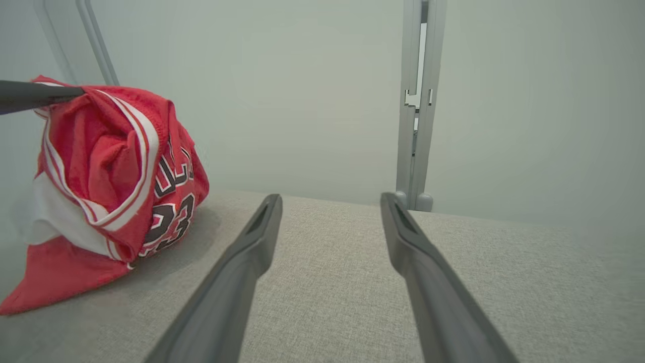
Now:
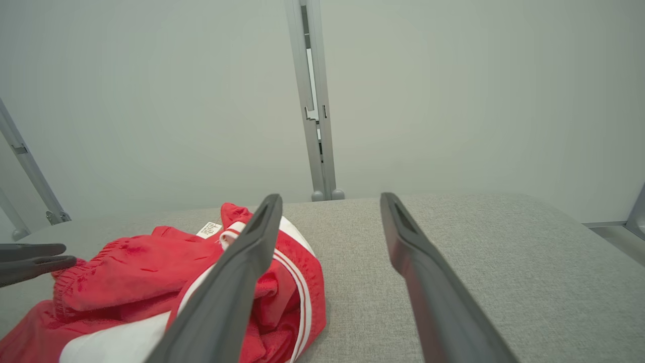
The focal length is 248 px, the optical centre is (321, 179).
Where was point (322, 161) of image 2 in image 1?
[414, 155]
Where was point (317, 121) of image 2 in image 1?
[417, 109]
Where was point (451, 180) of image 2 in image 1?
[587, 208]
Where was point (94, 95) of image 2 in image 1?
[187, 61]
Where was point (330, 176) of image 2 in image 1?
[420, 175]
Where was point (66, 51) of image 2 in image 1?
[166, 14]
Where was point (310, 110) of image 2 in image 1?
[411, 94]
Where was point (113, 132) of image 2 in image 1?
[200, 101]
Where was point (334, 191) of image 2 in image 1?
[421, 195]
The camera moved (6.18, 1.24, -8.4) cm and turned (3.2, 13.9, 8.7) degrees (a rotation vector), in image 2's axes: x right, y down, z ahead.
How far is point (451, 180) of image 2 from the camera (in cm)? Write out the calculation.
Same point in image 1: (587, 208)
Lens distortion: too large to triangulate
Estimated depth ~ 69.9 cm
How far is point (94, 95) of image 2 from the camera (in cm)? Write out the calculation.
Same point in image 1: (187, 61)
Lens distortion: too large to triangulate
Estimated depth ~ 66.2 cm
